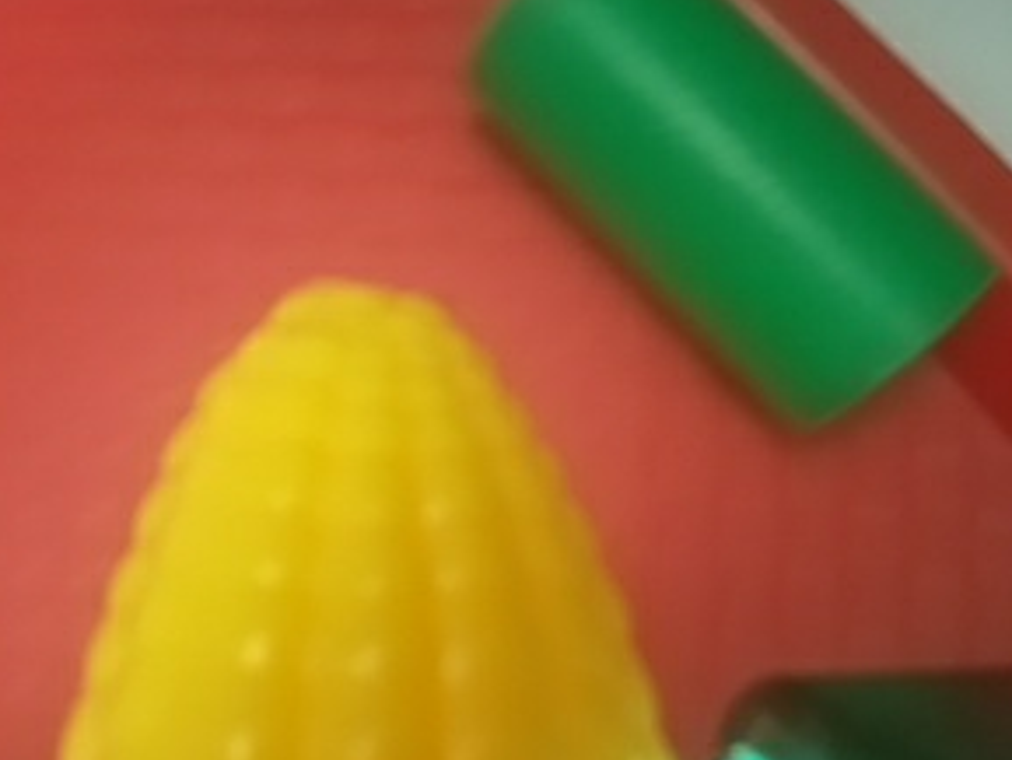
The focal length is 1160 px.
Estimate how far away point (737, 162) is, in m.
0.14
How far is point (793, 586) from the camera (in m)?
0.15
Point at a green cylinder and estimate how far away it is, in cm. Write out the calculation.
Pixel: (691, 138)
Endpoints: (631, 254), (807, 78)
Span in the image = √((807 - 631)² + (254 - 78)²) = 249 px
Actual span ≈ 2.9 cm
Distance from the camera = focal length · actual span / span in the image = 1160 · 2.9 / 249 = 13.5 cm
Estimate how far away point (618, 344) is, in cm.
16.0
